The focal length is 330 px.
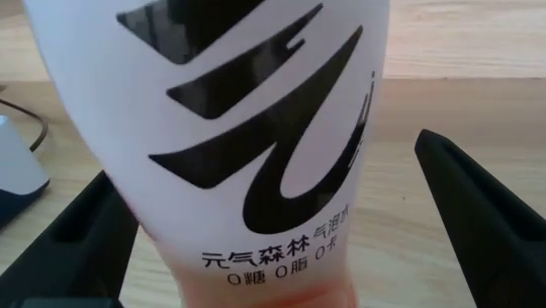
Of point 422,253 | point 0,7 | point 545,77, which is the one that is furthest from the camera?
point 0,7

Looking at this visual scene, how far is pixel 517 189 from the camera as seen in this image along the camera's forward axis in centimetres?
22.5

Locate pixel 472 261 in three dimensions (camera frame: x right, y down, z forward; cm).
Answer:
(5.4, 2.9, 9.0)

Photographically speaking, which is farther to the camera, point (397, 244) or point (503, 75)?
point (503, 75)

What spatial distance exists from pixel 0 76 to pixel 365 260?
0.672 m

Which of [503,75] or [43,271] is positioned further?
[503,75]

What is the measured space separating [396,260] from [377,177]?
72 millimetres

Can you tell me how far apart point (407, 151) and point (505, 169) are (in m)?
0.067

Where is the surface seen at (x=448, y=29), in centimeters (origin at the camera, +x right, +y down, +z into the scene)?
(17.9, -12.6, 34.0)

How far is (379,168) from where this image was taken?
0.254 meters

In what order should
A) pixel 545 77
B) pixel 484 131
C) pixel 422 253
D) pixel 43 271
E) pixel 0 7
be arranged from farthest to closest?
1. pixel 0 7
2. pixel 545 77
3. pixel 484 131
4. pixel 422 253
5. pixel 43 271

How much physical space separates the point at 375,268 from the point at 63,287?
16.1 cm

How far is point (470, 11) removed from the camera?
0.325 metres

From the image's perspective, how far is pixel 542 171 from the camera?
0.235m

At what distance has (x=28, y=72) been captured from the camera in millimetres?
536

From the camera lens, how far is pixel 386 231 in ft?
0.675

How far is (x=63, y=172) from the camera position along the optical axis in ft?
0.981

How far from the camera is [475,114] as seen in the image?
30.1cm

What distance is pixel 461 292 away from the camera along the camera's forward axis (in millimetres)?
170

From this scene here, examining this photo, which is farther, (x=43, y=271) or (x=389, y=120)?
(x=389, y=120)

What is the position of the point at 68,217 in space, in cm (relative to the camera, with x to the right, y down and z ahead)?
(-5.1, 1.6, 8.1)

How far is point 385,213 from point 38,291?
7.72 inches

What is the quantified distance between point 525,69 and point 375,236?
0.911 ft
